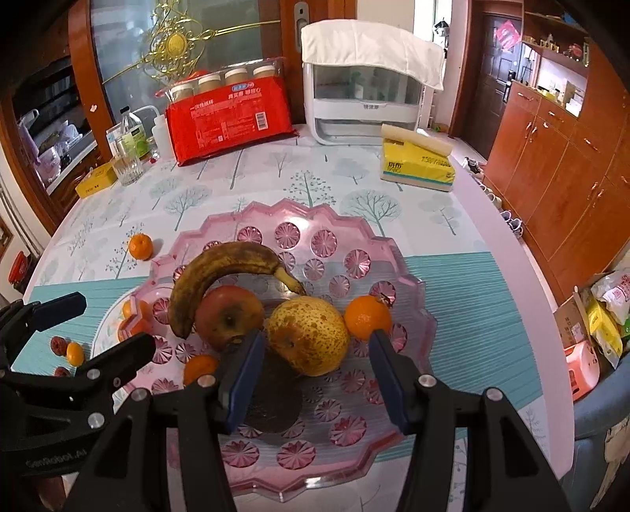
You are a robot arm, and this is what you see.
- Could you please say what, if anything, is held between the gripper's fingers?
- The gripper does not appear to be holding anything; its fingers are open over the fruit tray.
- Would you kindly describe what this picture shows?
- A robot gripper is positioned over a pink scalloped tray of fruit on a table covered with a tree-patterned cloth, with various household items and wooden cabinets in the background.
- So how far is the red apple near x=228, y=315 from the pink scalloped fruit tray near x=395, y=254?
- roughly 15.6 centimetres
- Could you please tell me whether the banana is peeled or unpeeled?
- The banana is unpeeled.
